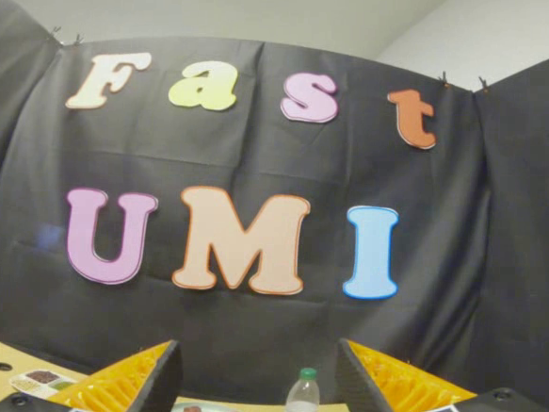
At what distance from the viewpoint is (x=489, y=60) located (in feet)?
3.490

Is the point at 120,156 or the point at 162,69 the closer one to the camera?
the point at 120,156

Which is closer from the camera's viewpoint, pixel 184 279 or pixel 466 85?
pixel 184 279

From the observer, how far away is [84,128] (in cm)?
87.2

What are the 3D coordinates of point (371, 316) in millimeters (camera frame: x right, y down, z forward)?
(282, 359, 804)

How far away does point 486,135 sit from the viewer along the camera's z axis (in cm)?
98.8

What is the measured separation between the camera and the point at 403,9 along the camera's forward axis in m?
1.642

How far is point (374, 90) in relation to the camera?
1029 mm

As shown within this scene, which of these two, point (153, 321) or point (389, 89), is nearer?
point (153, 321)

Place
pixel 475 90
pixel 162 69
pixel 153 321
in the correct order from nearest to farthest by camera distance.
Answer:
pixel 153 321, pixel 162 69, pixel 475 90

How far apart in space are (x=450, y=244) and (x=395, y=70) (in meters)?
0.809

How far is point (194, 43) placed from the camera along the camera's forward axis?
3.386 feet

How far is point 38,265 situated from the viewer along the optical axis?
737 millimetres

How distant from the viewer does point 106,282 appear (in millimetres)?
757

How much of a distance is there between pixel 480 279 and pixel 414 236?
0.318 metres

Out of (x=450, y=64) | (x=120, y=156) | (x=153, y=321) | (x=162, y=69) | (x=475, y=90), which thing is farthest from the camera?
(x=450, y=64)

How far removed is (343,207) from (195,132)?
52.0cm

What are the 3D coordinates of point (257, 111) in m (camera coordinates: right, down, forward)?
(-0.053, -0.350, 0.955)

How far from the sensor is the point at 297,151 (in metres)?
0.928

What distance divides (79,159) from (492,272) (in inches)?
55.98

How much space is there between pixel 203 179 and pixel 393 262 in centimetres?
62.1

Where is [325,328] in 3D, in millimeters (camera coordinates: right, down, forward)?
(143, 385, 782)

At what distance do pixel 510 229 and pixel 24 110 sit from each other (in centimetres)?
181.6
